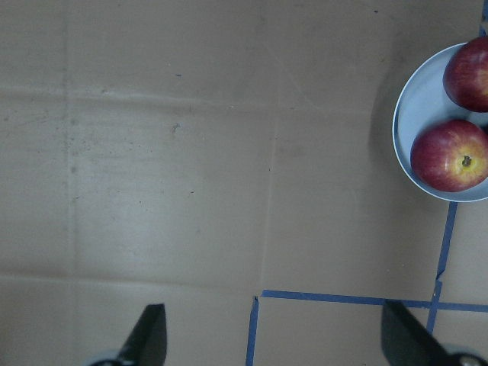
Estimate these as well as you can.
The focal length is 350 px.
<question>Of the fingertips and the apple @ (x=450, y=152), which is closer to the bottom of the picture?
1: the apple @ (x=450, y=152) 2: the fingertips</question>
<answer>2</answer>
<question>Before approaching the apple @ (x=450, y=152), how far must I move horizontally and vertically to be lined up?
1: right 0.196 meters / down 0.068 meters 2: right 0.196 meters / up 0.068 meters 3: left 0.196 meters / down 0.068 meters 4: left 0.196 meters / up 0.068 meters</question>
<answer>2</answer>
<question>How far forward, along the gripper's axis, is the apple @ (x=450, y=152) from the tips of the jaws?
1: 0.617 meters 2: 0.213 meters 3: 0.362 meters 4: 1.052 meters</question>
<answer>2</answer>
